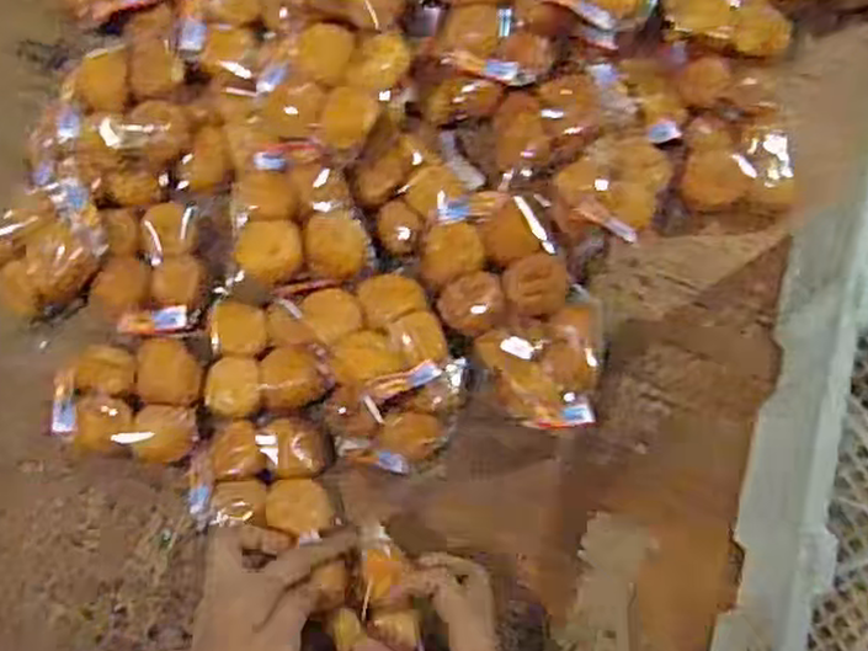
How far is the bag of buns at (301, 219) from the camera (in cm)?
64.8
